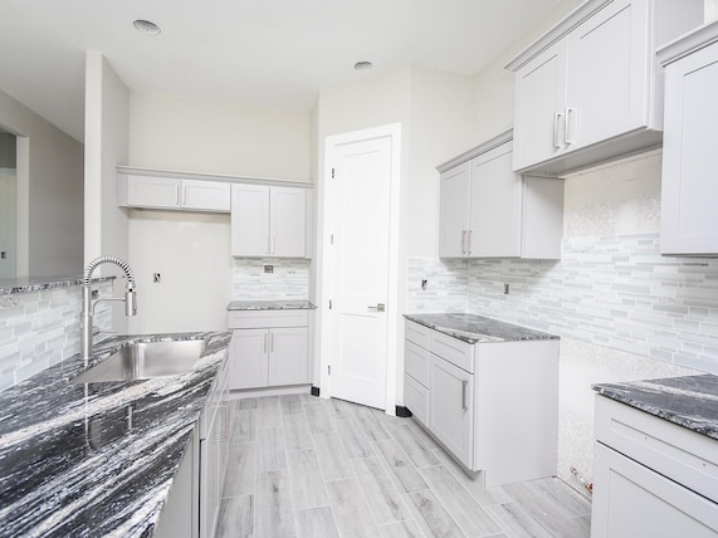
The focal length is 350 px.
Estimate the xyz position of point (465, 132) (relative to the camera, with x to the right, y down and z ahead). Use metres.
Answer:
(0.99, -1.26, 3.21)

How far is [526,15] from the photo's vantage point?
2425 mm

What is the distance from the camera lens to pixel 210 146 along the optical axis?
3.76 meters

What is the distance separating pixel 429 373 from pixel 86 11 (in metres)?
3.57

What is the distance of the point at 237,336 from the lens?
3.33 meters

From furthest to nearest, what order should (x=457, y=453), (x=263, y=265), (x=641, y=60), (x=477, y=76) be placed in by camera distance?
(x=263, y=265) > (x=477, y=76) > (x=457, y=453) > (x=641, y=60)

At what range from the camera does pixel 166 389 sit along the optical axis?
1.29 meters

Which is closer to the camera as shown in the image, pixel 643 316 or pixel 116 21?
pixel 643 316

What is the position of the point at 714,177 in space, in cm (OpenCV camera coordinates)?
(124, -32, 121)

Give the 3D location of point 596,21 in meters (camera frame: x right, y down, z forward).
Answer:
(1.09, -1.14, 1.60)

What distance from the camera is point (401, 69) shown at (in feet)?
10.0

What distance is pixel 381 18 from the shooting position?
2.45 meters

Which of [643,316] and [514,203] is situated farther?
[514,203]

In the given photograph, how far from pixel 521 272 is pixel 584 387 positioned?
2.86 feet

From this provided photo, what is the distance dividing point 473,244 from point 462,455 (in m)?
1.43

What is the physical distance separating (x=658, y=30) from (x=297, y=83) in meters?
2.79

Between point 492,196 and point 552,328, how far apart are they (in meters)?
0.97

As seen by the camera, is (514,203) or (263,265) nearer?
(514,203)

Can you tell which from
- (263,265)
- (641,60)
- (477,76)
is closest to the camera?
(641,60)

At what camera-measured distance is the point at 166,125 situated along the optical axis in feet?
11.9

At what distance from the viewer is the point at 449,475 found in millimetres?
2214

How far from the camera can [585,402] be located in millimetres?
2040

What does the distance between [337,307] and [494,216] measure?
5.40 ft
